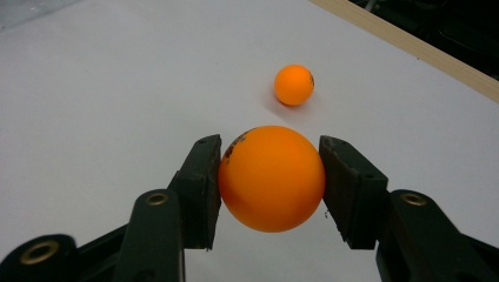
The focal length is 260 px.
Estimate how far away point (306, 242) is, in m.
0.204
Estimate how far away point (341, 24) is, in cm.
35.9
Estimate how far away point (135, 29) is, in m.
0.296
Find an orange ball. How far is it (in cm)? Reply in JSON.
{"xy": [271, 178], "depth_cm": 7.4}
